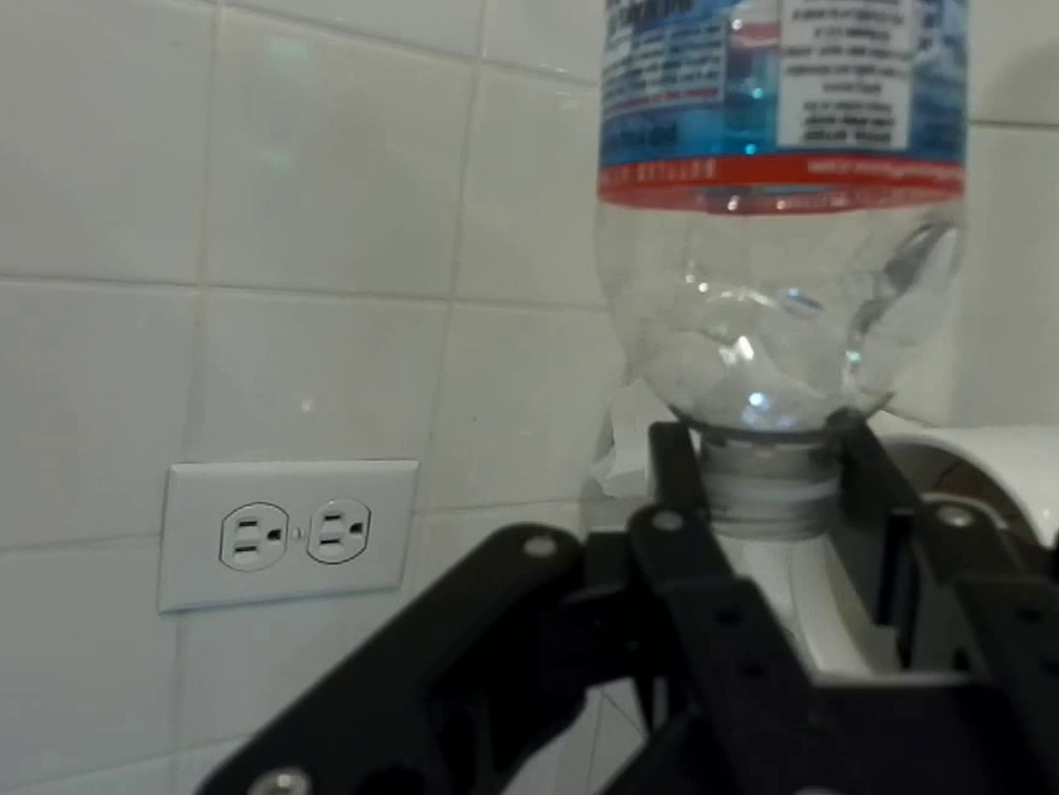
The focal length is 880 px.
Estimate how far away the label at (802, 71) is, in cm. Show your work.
Actual size ≈ 5.9 cm
Edges: (604, 71), (965, 71)
Size in the image = 965 - 604 = 361 px
Depth = focal length × actual size / size in the image = 880 × 5.9 / 361 = 14.4 cm
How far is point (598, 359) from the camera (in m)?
0.468
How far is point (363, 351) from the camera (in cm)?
39.7
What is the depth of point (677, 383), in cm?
15.6
